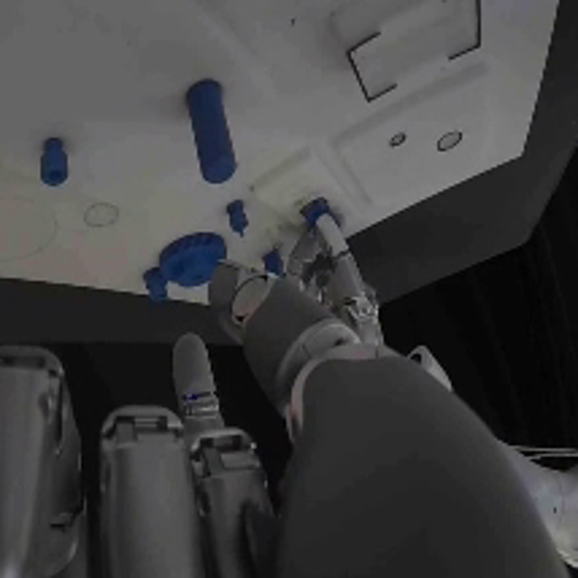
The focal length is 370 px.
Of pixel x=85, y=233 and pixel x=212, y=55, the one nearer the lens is pixel x=212, y=55.
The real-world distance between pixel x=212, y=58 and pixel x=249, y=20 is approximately 23 millimetres.
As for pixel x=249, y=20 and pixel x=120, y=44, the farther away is pixel x=249, y=20.
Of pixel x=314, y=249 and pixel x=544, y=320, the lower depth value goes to pixel x=314, y=249.
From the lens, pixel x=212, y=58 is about 152 millimetres away.
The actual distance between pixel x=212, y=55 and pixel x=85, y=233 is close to 149 millimetres.
